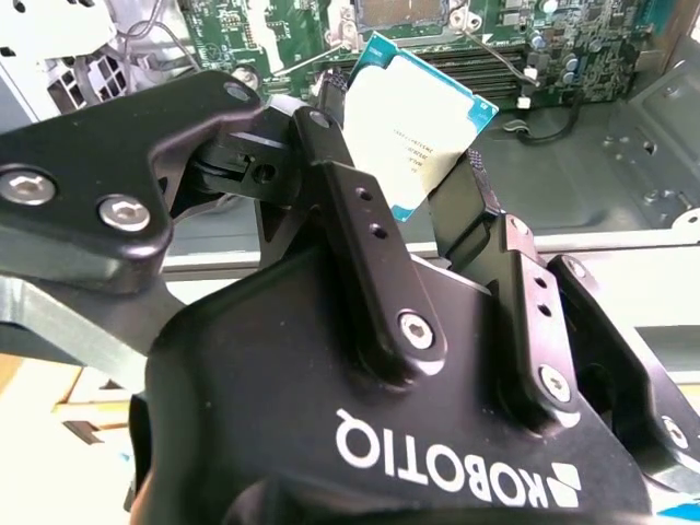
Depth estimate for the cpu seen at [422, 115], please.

127 millimetres

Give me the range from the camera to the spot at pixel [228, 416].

48 millimetres

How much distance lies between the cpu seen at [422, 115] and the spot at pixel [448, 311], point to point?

71 millimetres

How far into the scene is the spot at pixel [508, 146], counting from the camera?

301 millimetres

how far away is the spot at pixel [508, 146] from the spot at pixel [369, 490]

294 millimetres

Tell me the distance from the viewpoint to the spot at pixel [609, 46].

288 millimetres

